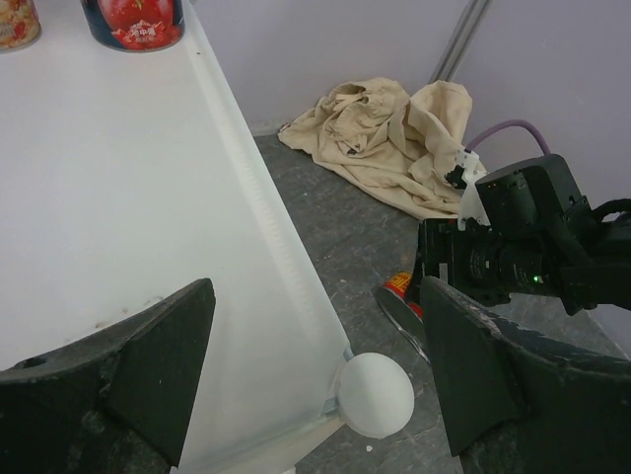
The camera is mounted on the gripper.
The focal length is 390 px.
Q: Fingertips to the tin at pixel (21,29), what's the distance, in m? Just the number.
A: 0.288
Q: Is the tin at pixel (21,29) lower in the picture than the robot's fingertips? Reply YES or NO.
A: NO
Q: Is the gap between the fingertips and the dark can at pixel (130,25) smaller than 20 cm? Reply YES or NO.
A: NO
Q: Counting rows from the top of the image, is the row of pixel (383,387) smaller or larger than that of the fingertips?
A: larger
